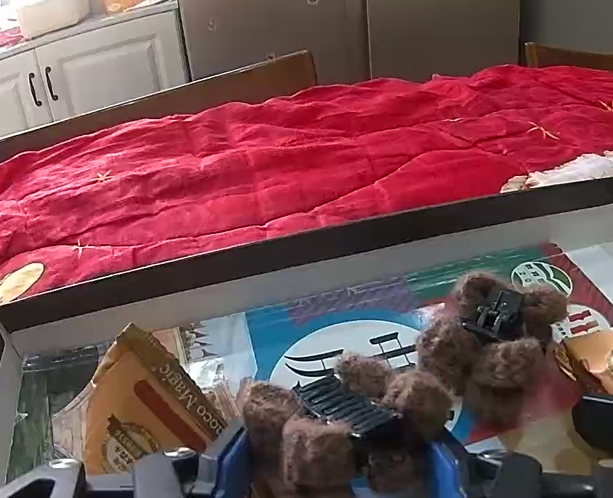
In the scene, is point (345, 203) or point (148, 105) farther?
point (148, 105)

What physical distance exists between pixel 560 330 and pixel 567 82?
0.40 meters

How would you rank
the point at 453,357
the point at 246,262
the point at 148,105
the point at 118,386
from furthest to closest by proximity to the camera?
1. the point at 148,105
2. the point at 246,262
3. the point at 453,357
4. the point at 118,386

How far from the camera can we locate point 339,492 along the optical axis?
12.3 centimetres

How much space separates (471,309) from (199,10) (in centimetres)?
118.5

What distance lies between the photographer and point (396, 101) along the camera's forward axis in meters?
0.45

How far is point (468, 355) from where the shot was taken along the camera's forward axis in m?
0.17

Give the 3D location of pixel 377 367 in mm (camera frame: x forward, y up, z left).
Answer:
(146, -33, -20)

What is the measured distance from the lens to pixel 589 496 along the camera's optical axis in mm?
79

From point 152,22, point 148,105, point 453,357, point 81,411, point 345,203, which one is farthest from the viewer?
point 152,22

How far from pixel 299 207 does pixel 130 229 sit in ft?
0.35

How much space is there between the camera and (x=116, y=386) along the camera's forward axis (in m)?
0.14

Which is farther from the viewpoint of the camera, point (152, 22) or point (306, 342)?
point (152, 22)

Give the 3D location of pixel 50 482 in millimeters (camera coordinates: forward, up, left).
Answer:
(83, -42, 49)

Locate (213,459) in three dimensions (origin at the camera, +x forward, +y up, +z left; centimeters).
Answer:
(10.8, -4.6, 2.1)

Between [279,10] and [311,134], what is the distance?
3.051ft

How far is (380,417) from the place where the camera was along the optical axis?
12.9 centimetres

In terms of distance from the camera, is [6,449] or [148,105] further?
[148,105]

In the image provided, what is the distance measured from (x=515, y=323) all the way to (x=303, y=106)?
12.73 inches

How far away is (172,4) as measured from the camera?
1.44 metres

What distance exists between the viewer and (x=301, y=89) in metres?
0.60

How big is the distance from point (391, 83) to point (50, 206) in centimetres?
32.7

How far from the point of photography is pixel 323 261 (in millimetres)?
227
